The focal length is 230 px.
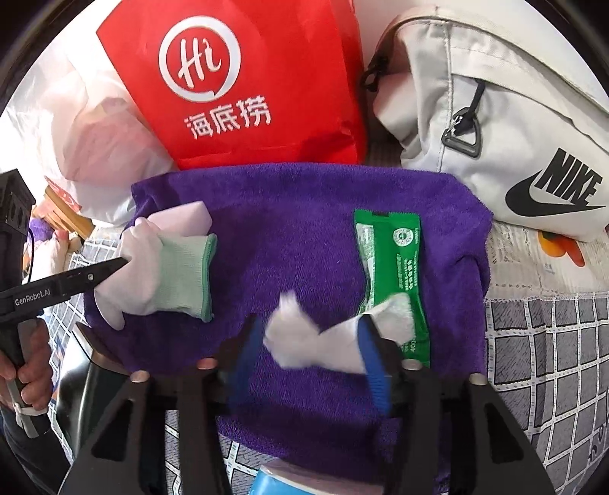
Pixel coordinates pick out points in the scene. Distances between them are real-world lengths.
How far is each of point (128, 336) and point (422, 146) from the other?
0.970 feet

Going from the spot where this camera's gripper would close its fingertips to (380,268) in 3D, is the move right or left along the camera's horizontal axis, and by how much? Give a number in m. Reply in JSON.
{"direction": "right", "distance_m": 0.049}

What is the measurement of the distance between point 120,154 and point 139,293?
0.654ft

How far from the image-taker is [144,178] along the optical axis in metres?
0.239

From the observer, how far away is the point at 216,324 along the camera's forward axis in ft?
0.546

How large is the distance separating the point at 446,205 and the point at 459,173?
0.032 m

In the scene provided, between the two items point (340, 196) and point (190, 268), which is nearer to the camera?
point (190, 268)

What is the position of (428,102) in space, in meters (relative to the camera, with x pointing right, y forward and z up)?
(0.093, 0.135, 0.123)

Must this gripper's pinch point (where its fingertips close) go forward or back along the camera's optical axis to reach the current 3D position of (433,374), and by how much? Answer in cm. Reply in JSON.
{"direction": "back", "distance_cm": 6.0}

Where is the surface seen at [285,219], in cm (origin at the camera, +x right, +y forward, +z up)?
(-2.1, 20.5, 3.5)

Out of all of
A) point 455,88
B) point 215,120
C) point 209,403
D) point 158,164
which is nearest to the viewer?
point 209,403

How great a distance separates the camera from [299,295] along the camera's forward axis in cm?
16.7

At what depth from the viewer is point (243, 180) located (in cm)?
21.9

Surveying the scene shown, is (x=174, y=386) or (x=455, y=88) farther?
(x=455, y=88)

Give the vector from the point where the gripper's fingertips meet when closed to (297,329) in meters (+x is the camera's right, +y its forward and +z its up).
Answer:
(-0.008, 0.001, -0.004)

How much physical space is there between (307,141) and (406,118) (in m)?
0.087

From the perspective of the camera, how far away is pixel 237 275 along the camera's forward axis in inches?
7.36

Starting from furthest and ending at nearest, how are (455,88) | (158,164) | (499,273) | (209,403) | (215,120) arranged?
(158,164) → (215,120) → (499,273) → (455,88) → (209,403)

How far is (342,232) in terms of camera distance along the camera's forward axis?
0.609 feet

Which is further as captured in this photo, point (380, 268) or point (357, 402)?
point (380, 268)

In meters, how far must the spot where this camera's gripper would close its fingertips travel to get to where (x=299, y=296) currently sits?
0.040

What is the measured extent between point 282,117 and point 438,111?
0.126 m

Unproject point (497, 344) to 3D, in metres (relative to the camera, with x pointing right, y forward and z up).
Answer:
(0.132, 0.117, -0.060)

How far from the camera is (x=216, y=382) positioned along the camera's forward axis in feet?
0.220

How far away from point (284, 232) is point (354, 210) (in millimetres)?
62

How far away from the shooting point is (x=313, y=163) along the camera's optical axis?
198mm

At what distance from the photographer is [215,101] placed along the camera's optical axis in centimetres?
15.8
